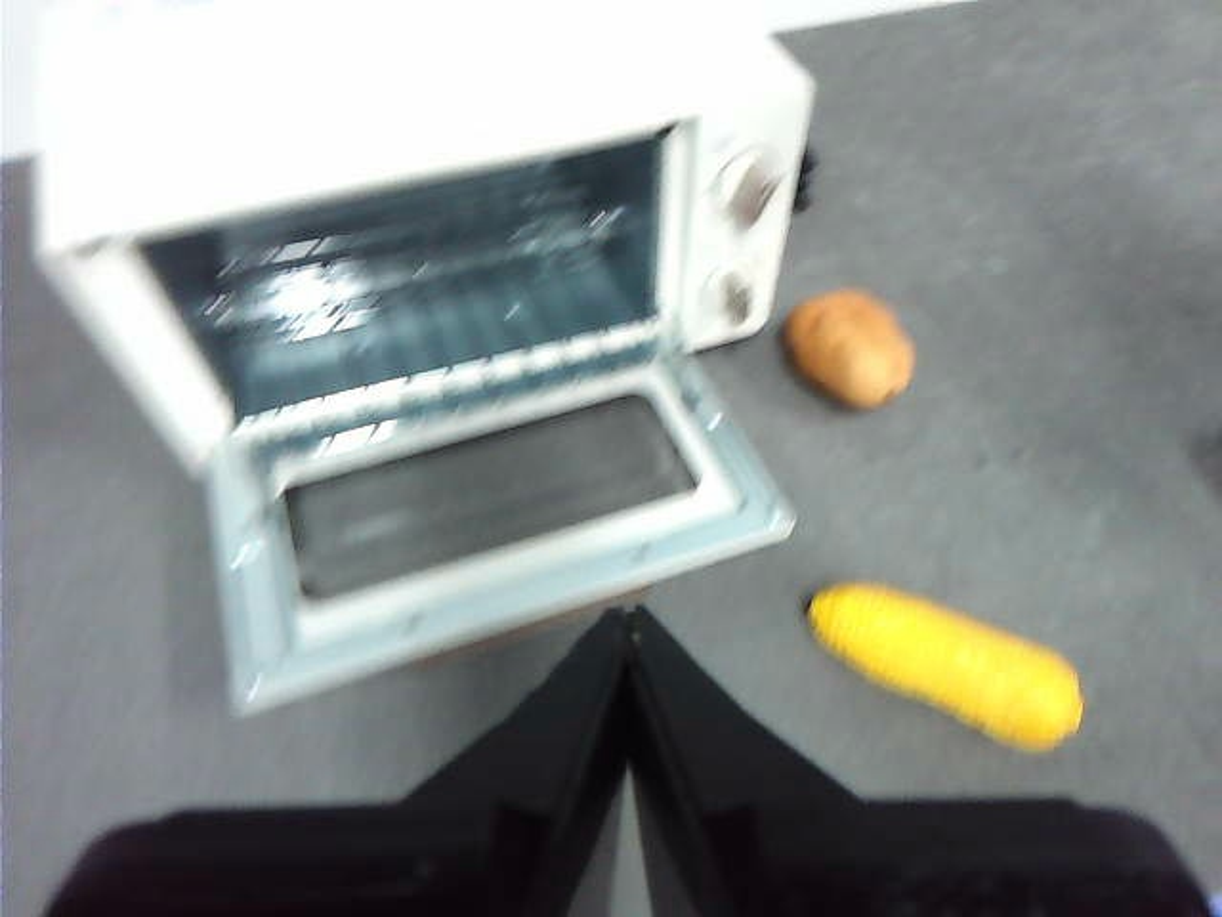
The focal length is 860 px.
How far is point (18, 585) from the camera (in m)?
0.490
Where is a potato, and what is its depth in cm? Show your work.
Pixel: (850, 348)
Endpoints: (813, 296), (885, 401)
Size in pixels = sqrt((885 - 813)**2 + (401 - 296)**2) = 127 px
True size ~ 8.2 cm
Depth = focal length * true size / size in pixels = 860 * 8.2 / 127 = 55.5 cm
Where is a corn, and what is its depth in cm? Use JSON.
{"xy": [946, 661], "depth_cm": 43.1}
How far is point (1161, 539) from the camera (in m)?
0.512
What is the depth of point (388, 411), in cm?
51.2
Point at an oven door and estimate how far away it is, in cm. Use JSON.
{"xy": [499, 501], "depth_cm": 52.3}
